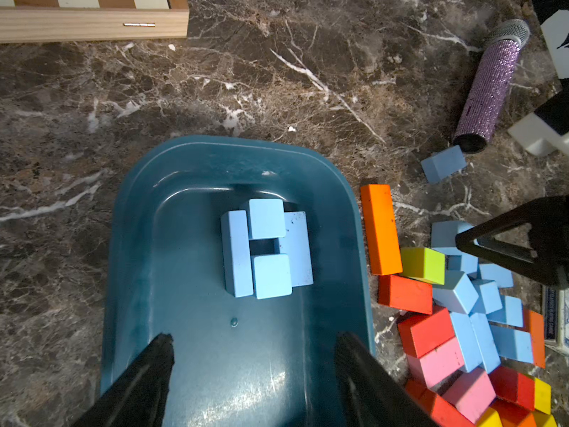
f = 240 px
If paint floods the photo upward from the bottom, does the narrow light blue block seen at (233, 220) stay clear of it longer than the blue brick seen at (513, 341)? Return JSON.
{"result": "yes"}
Scanning the photo from top to bottom, which of the blue brick seen at (513, 341) or the narrow light blue block seen at (233, 220) would you reach last? Return JSON.
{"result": "the blue brick"}
If a reach ended at the narrow light blue block seen at (233, 220) instead of the blue brick seen at (513, 341), which way must the arm go to fix it, left or right? Return JSON.
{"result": "right"}
To slide the clamped blue block seen at (508, 316) horizontally in the image until it touches the narrow light blue block seen at (233, 220), which way does the clamped blue block seen at (508, 316) move, right or left? Return JSON.
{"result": "left"}
